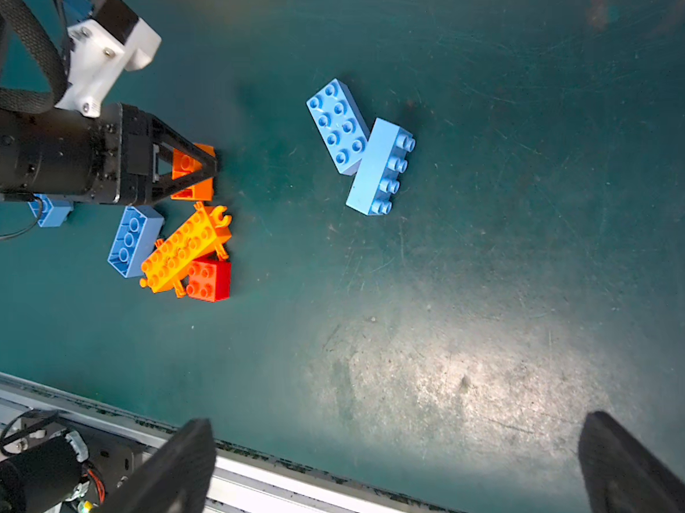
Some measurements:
For alignment with the orange rectangular plastic brick @ (184, 165), the direction of travel is left.
Looking through the camera, the orange rectangular plastic brick @ (184, 165) is about 13.4 in away.
Depth-wise, along the approach, the long orange lego @ (200, 238) lies in front of the fingers by 9.9 in.
To be in line with the long orange lego @ (200, 238), the fingertips should slide 6.4 in left.
